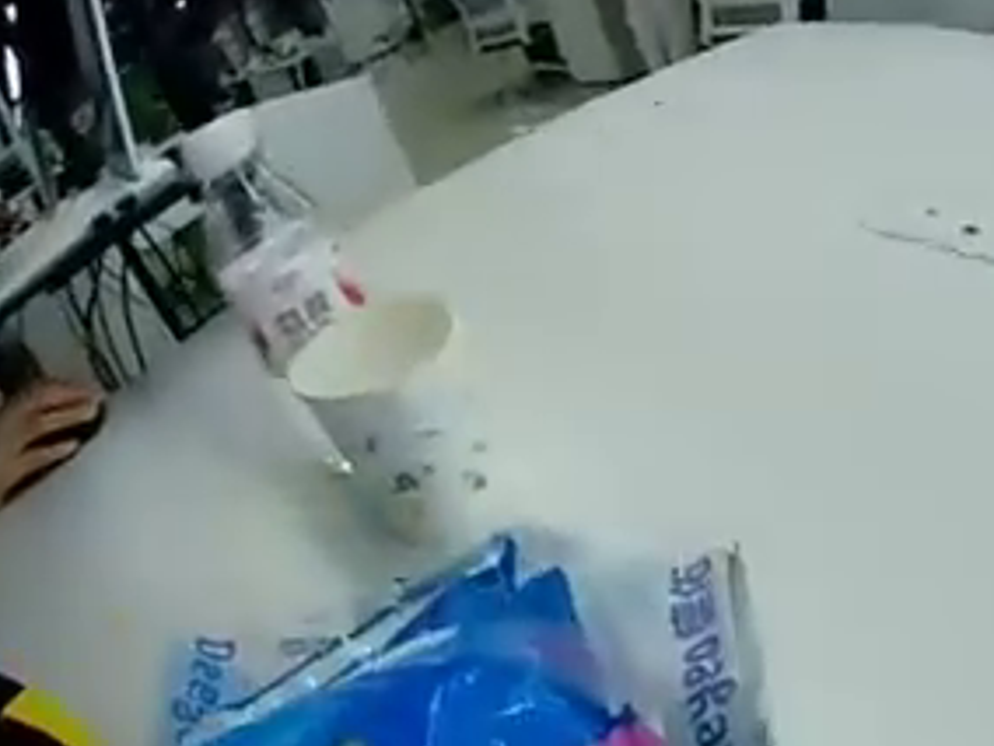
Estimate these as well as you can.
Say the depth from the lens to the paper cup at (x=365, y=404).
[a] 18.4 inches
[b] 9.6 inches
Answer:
b
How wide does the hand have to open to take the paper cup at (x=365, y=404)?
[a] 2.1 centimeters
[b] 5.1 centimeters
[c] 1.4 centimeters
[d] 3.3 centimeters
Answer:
b
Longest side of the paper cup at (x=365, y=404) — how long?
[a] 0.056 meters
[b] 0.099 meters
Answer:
b
